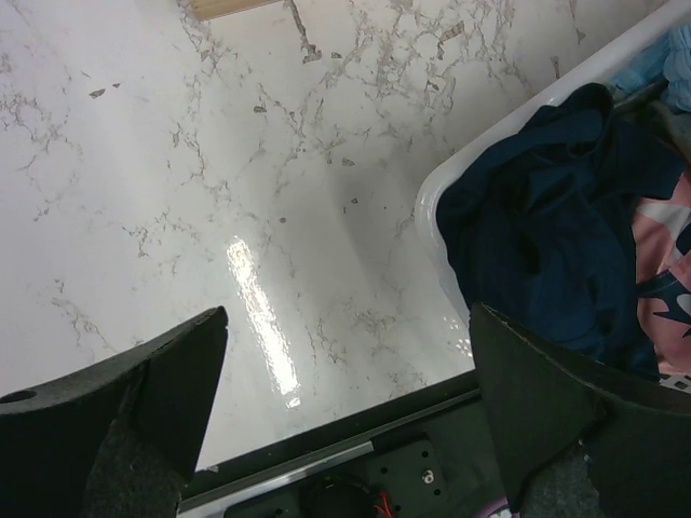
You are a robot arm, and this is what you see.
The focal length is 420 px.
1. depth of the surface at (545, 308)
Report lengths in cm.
Approximately 22.2 cm
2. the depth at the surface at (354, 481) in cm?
Approximately 37.3 cm
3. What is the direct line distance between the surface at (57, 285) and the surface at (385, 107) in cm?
Approximately 31.2 cm
